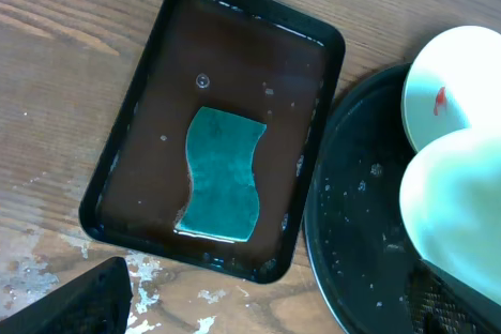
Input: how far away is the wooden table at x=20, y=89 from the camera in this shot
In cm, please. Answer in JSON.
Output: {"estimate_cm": 31.5}
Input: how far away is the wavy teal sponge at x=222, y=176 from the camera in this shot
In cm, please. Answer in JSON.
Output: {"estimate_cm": 32.8}
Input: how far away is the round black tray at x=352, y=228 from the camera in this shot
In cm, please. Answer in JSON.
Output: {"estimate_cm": 37.1}
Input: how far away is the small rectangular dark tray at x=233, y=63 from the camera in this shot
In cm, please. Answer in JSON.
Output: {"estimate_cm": 36.5}
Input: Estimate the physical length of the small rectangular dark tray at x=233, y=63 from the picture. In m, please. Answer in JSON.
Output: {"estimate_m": 0.279}
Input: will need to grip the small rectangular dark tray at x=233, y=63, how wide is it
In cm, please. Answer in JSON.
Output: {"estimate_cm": 19.6}
